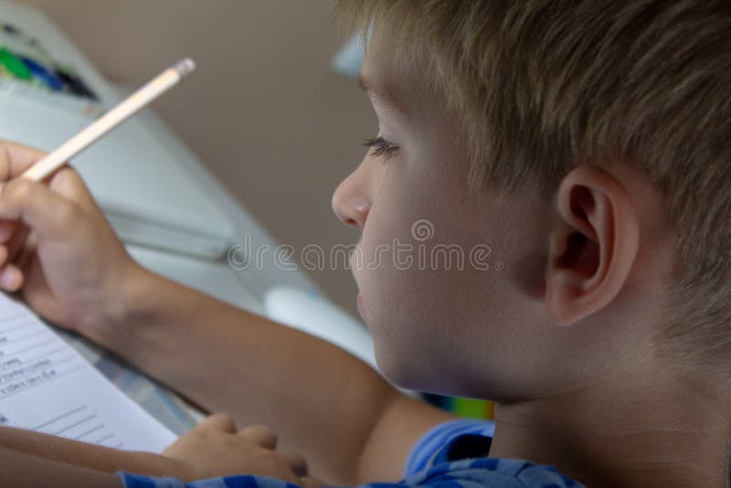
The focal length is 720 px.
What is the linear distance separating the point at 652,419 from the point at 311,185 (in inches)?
37.3

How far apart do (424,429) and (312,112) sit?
0.71 m

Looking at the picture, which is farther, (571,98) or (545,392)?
(545,392)

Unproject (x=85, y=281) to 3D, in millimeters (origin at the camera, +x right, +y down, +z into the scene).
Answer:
(-208, 27, 537)

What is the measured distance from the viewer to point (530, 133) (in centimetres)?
33

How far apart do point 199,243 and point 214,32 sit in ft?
1.47

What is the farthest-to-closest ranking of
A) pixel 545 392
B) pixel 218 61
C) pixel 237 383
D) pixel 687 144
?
pixel 218 61
pixel 237 383
pixel 545 392
pixel 687 144

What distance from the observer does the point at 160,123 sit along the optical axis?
0.96 m

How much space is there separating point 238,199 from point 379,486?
0.92 m

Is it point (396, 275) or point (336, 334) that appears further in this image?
point (336, 334)

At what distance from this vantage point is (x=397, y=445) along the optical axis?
23.4 inches

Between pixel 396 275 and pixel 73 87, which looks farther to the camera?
pixel 73 87

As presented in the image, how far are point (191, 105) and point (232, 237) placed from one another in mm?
424

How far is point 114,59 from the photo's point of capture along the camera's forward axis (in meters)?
1.01

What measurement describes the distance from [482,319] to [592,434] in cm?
8

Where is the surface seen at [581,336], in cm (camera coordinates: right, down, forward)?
(11, 5, 36)

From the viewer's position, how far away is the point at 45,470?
0.28 meters

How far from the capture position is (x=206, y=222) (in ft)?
2.47

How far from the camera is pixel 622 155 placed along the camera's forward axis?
31 centimetres

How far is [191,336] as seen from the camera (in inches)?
22.5

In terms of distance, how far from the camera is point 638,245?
1.05 feet

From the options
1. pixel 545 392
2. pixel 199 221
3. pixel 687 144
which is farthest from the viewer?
pixel 199 221

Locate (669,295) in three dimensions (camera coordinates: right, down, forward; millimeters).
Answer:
(141, 24, 337)
